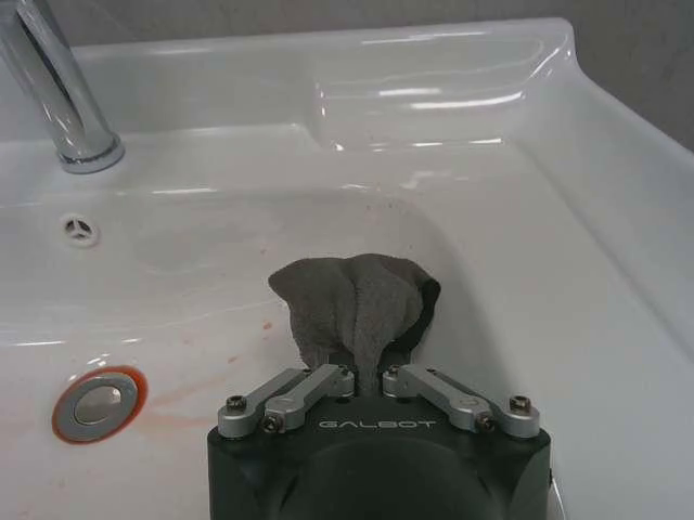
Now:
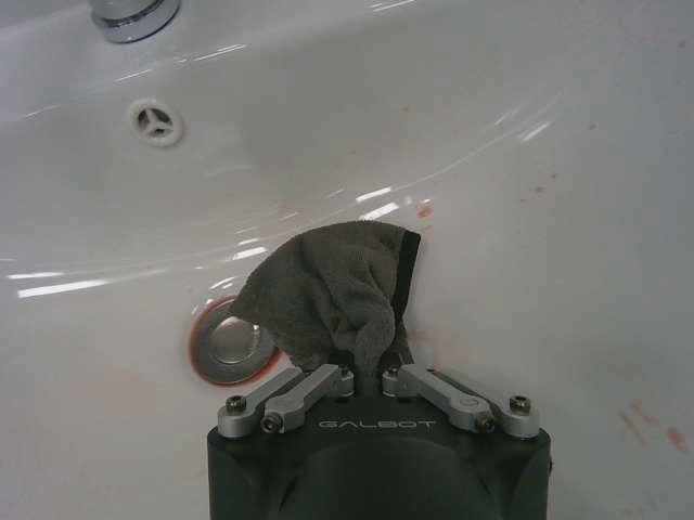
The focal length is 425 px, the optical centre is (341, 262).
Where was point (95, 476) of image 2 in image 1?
out of view
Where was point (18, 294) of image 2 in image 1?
out of view
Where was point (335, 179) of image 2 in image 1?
[208, 291]
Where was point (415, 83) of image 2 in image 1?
[270, 236]
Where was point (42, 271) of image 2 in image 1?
out of view
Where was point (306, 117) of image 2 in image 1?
[191, 245]
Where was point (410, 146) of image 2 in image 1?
[265, 277]
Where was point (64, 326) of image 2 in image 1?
out of view
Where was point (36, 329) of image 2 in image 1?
out of view
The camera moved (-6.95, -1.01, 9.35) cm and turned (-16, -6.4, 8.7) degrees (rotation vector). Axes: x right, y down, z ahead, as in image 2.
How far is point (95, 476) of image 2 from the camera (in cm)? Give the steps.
Match in image 1: out of view, so can't triangulate
Estimated depth ≈ 25.2 cm
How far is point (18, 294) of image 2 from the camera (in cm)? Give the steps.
Match in image 1: out of view, so can't triangulate
Estimated depth ≈ 29.9 cm
